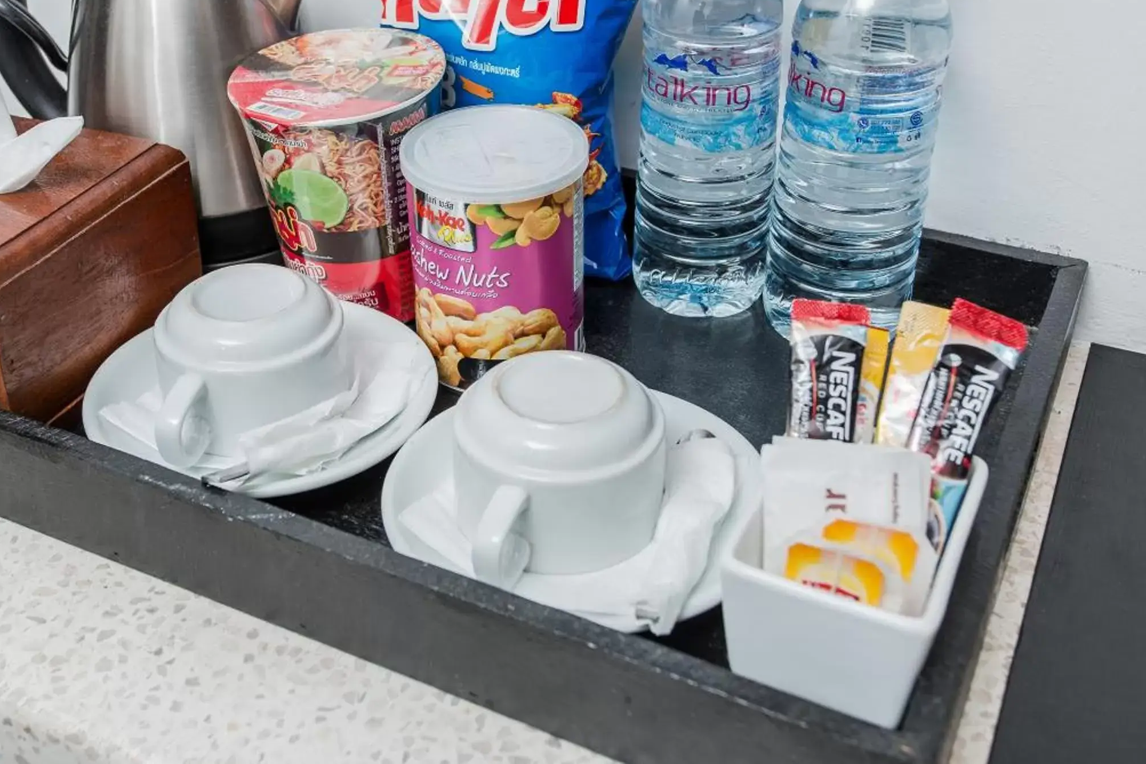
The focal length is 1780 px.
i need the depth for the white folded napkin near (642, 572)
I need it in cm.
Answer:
approximately 67.0 centimetres
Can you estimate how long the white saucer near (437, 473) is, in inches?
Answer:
approximately 5.8 inches
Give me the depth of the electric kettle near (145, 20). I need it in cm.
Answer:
approximately 82.8 centimetres
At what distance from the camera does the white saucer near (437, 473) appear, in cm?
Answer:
approximately 72.4 centimetres
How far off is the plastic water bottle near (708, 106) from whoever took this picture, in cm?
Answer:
approximately 79.3 centimetres
